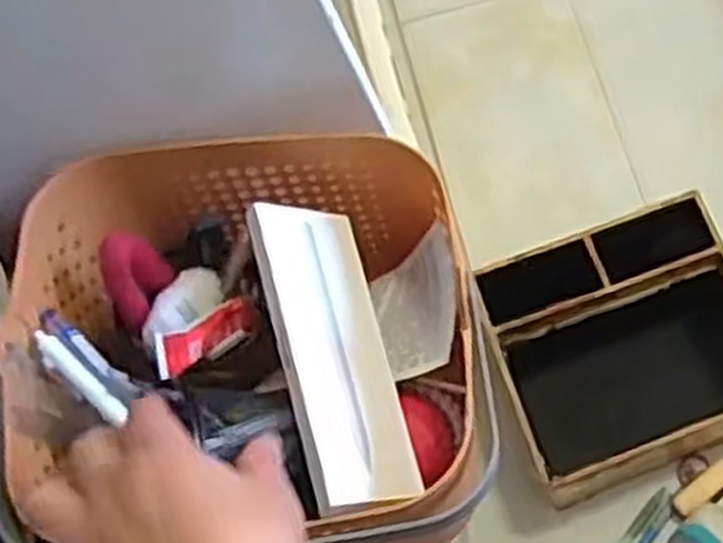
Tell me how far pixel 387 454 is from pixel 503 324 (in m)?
0.288

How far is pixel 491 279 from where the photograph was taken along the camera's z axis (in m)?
0.829

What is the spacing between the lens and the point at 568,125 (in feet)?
3.223

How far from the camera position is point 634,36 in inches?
40.76

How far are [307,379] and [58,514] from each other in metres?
0.154

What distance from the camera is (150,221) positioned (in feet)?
2.147

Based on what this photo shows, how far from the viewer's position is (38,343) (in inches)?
23.18

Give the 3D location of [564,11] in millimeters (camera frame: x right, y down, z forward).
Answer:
(222, -279, 1067)

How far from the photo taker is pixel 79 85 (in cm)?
61.3

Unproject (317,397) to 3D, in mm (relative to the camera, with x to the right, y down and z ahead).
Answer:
(-20, 70, 552)

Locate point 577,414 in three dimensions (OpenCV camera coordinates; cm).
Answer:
(19.5, 12.8, 86.2)

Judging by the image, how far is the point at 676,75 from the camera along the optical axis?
39.53 inches

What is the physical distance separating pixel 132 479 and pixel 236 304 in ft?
0.741

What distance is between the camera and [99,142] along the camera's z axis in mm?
630

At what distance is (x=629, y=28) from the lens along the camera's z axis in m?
1.041
